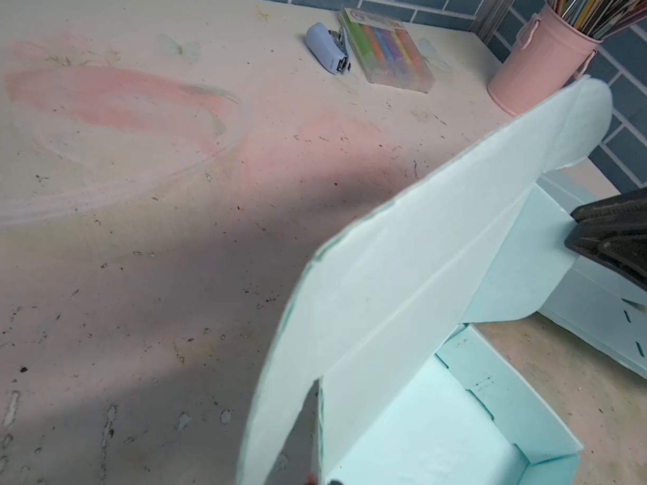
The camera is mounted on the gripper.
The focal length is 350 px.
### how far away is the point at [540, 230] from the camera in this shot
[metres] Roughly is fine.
Looks like 0.18 m.

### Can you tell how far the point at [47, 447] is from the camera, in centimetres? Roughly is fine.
17 cm.

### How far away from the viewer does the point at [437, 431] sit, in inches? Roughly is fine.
9 in from the camera.

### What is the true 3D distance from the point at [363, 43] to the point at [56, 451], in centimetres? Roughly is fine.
I'd say 52 cm.

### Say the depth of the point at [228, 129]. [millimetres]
Close to 349 mm.

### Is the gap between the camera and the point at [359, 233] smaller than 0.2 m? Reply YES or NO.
YES

